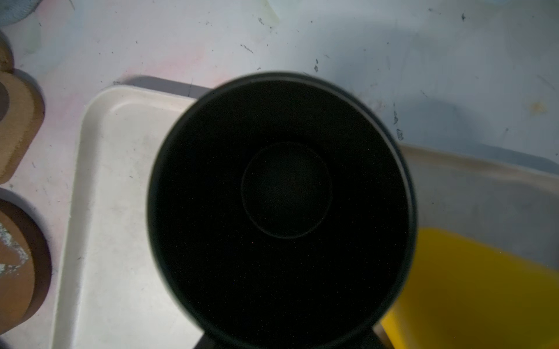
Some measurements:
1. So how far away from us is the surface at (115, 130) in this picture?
About 15.8 centimetres.
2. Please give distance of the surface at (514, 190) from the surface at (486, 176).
About 2.4 centimetres.
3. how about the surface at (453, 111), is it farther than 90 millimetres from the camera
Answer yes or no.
Yes.
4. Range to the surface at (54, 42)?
About 15.8 centimetres.
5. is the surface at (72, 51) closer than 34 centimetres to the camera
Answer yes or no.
Yes.
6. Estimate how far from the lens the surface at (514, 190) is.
About 14.8 centimetres.
